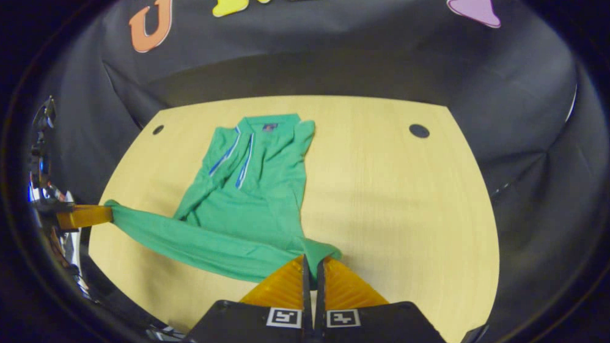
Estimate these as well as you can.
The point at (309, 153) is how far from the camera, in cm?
41.0 cm.
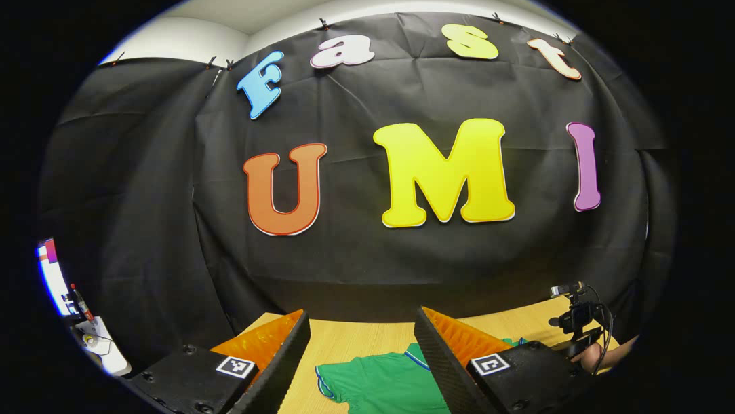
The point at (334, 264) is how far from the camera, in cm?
58.5 cm.
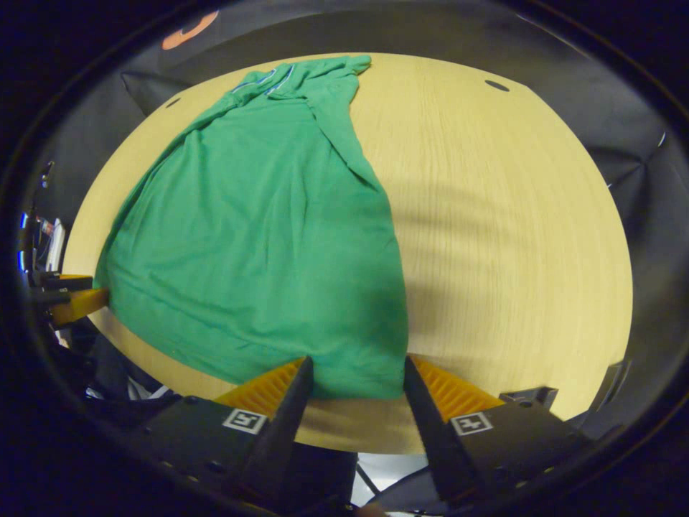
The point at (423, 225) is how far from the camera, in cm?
15.9 cm.
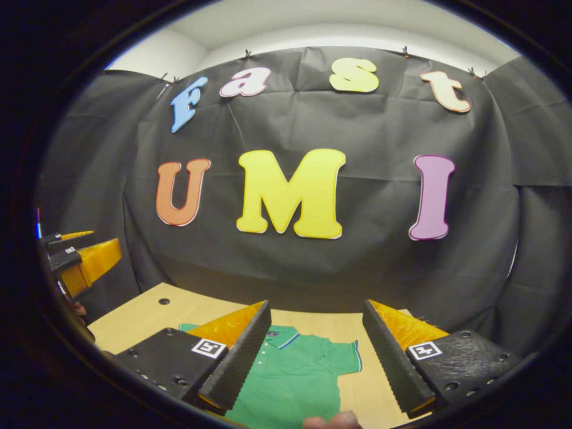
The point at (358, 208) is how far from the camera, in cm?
52.6 cm.
